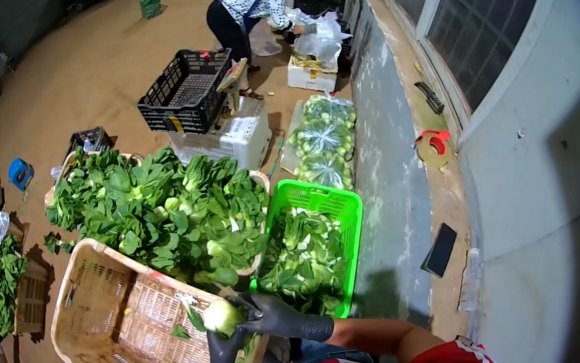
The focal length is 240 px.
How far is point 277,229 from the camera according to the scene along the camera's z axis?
51.34 inches

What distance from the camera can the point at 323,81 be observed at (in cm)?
204.0

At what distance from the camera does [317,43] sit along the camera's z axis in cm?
166.8

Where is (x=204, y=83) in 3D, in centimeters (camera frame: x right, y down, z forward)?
(-59.1, -69.3, 150.2)

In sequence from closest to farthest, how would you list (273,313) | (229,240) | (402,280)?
(273,313) < (402,280) < (229,240)

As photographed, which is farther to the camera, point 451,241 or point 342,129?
point 342,129

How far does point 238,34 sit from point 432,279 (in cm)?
201.2

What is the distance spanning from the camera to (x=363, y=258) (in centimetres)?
120.5

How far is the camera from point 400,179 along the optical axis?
0.955 metres

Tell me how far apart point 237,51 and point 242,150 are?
2.975 feet

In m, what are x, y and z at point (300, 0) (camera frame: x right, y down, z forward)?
(0.251, -2.728, 2.865)

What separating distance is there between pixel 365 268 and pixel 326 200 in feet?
1.482

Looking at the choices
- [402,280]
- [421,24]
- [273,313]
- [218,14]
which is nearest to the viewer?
[273,313]

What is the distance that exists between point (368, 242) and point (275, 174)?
0.806m

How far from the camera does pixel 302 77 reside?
6.735 feet

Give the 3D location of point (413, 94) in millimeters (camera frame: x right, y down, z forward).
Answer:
(591, -402, 967)

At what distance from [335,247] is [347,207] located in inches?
8.98

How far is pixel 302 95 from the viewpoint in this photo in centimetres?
211.0

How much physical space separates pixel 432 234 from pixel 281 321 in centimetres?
56.0

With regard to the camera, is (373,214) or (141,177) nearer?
(141,177)

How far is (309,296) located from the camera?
109.5 cm

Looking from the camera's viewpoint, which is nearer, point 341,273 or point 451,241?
point 451,241

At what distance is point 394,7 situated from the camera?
58.83 inches
